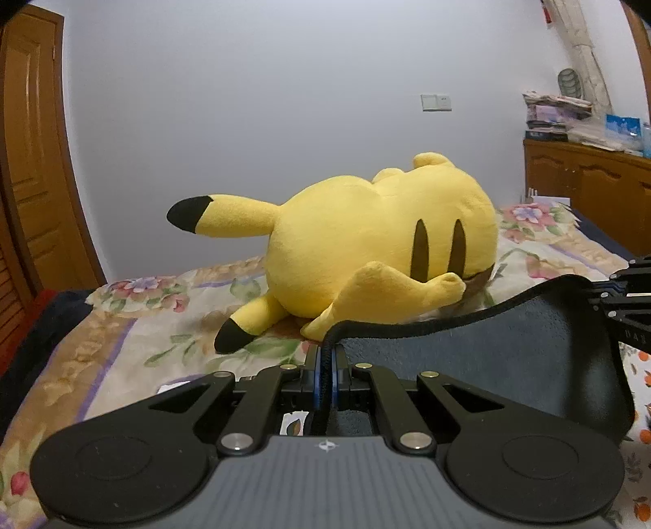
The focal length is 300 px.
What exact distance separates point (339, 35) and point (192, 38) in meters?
0.72

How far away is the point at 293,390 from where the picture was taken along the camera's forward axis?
0.10 metres

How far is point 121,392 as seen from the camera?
13.81 inches

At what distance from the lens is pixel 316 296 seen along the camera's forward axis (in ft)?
1.31

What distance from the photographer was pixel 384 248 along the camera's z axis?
0.40 m

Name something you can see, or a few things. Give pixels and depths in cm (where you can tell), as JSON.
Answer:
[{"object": "floral bedspread", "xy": [135, 324], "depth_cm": 51.0}, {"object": "large yellow plush toy", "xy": [365, 252], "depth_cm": 39.4}, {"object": "wooden cabinet", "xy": [586, 183]}, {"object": "towel", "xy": [488, 358], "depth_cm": 19.5}]

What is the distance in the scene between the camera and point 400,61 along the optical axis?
1175 millimetres

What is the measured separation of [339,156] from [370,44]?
61.7cm

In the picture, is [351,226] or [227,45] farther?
[227,45]

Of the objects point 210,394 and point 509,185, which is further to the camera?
point 509,185

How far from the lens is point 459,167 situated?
1436mm

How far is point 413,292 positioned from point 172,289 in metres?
0.56

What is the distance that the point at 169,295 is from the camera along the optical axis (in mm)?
629

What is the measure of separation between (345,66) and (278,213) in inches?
47.07

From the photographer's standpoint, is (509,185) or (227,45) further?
(509,185)

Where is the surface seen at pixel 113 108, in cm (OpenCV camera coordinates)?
(-110.1, -88.9, 105.9)

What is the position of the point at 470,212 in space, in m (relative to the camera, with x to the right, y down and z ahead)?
(0.210, -0.102, 0.406)

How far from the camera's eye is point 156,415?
0.06 metres
